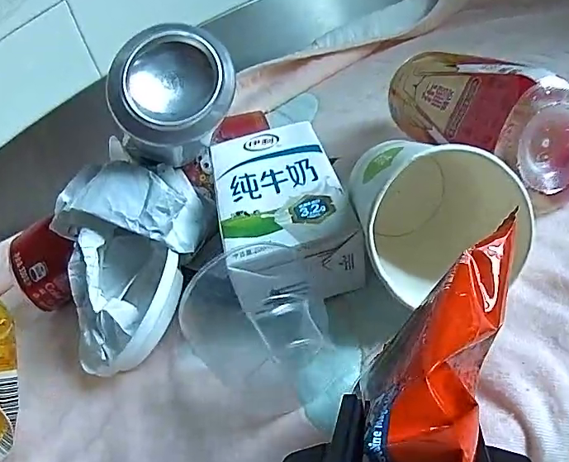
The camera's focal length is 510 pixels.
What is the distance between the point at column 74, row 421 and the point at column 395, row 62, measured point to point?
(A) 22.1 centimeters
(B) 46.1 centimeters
(B)
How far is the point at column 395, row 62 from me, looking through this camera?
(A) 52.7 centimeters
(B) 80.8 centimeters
(A)
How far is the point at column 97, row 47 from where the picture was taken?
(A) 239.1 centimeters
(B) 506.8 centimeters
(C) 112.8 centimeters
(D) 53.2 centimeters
(D)
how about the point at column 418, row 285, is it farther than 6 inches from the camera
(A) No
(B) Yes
(B)
